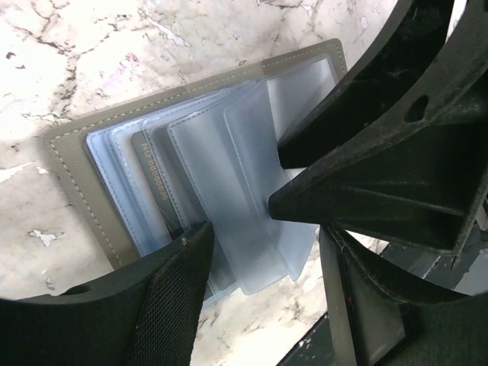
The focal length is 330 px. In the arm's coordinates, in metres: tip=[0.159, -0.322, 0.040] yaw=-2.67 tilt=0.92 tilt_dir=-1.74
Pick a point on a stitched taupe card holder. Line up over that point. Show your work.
Stitched taupe card holder: pixel (73, 164)
Spot straight below the gripper: (246, 220)
Gap right in the picture ≈ -0.069 m
Gap up in the picture ≈ 0.031 m
Picture right, in the arm's axes = (cos(yaw), sin(yaw)) = (cos(-2.67), sin(-2.67)) = (-0.891, -0.454)
Picture up, in the arm's axes = (-sin(yaw), cos(yaw)) = (0.454, -0.891)
Move = gap right × picture right + gap up × picture up = -0.069 × (-0.891, -0.454) + 0.031 × (0.454, -0.891) = (0.076, 0.004) m
Goal = tip + move = (0.159, -0.322) + (0.076, 0.004) = (0.235, -0.318) m
Distance to move = √(0.076² + 0.004²) = 0.076 m
Lined up to begin with (within 0.02 m)? 0.076 ≥ 0.02, so no
